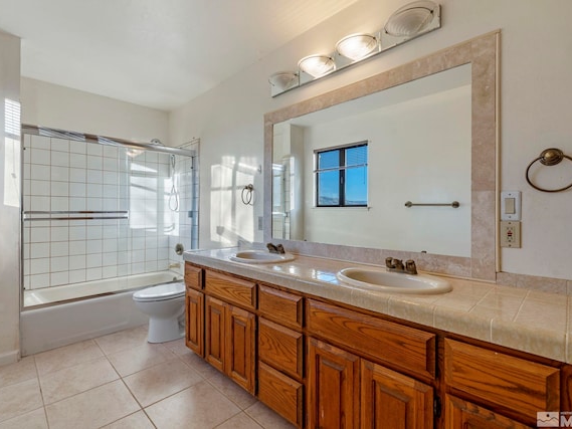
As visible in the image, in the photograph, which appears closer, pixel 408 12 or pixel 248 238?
pixel 408 12

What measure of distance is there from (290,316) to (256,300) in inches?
10.7

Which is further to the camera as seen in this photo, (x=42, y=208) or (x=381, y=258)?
(x=42, y=208)

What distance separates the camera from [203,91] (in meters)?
3.15

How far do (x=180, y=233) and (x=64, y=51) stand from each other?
2.08m

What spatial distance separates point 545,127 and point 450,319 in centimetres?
93

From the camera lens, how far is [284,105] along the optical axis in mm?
2275

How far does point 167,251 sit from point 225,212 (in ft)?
4.39

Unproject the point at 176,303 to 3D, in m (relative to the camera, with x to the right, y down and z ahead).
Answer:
(-0.99, 0.81, 2.54)

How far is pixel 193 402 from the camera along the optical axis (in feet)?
5.67

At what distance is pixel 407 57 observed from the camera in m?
1.61

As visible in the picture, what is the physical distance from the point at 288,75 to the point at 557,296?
2.02 meters

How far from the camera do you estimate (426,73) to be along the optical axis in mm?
1544

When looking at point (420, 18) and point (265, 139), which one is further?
point (265, 139)

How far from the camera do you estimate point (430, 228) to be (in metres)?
1.56

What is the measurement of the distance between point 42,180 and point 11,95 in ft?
3.55

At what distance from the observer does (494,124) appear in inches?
52.7

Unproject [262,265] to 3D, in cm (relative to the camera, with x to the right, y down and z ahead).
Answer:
(-14, 31, 172)

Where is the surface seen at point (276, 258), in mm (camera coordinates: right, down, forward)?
(-70, 322, 2069)

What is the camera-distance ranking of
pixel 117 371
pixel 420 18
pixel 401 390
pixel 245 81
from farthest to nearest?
pixel 245 81, pixel 117 371, pixel 420 18, pixel 401 390

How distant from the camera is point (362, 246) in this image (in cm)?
181

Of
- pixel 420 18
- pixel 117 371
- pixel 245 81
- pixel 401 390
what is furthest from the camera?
pixel 245 81

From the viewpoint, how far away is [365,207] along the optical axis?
1.82m
